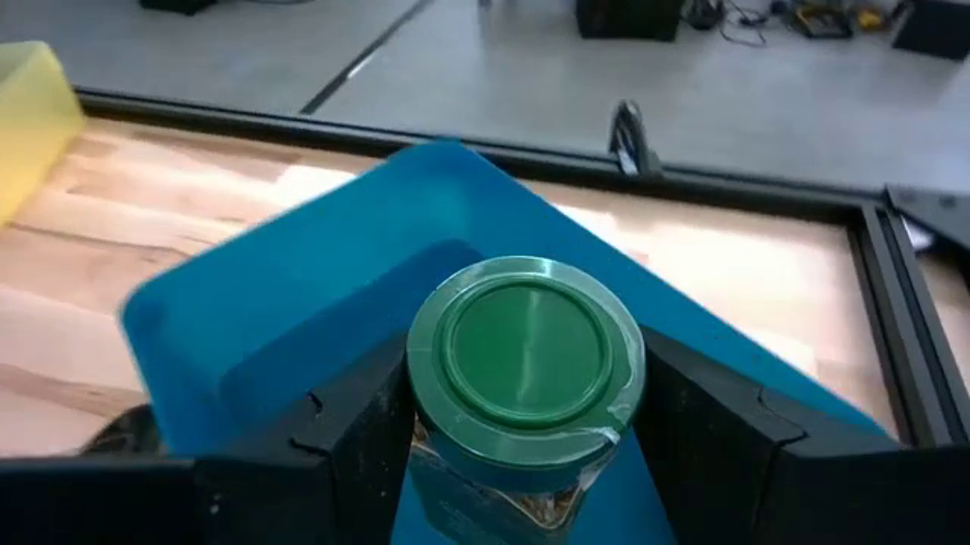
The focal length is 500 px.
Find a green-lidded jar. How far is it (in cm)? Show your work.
Position in the image: (526, 364)
Edges: (417, 400), (638, 400)
Apparent size = 638 - 417 = 221 px
True size: about 3.8 cm
Distance = focal length * true size / apparent size = 500 * 3.8 / 221 = 8.6 cm
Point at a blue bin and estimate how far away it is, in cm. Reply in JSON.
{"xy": [253, 320], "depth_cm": 26.7}
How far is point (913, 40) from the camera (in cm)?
214.9
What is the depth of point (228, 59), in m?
2.523
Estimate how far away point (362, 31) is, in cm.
267.4
